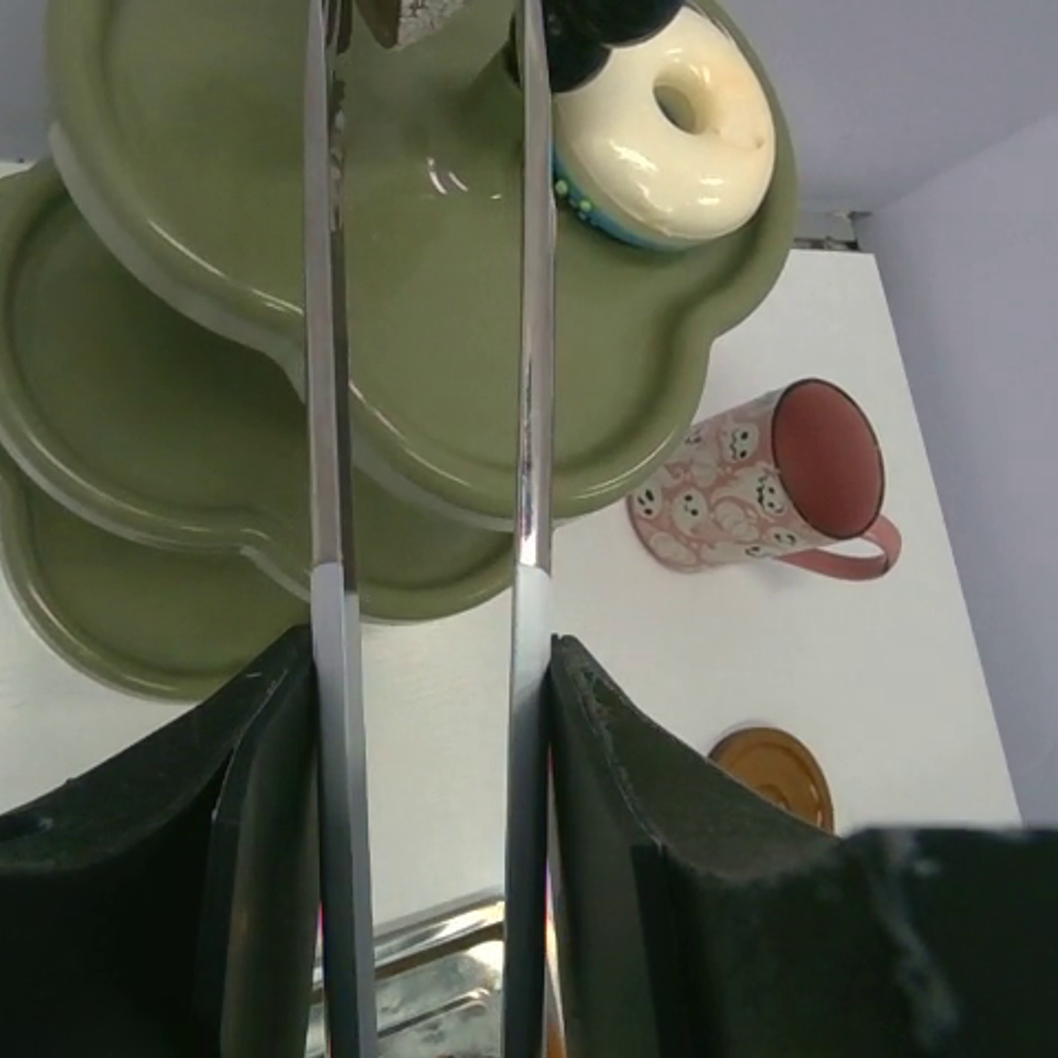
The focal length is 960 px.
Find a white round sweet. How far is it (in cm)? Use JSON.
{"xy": [664, 148], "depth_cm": 24.1}
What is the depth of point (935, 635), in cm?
70.4
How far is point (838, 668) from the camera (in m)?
0.65
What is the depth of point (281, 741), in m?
0.10
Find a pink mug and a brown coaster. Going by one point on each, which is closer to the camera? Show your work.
Pink mug: pixel (761, 490), depth ≈ 48.3 cm
Brown coaster: pixel (754, 754), depth ≈ 57.6 cm
Depths: 48.3 < 57.6
Answer: pink mug
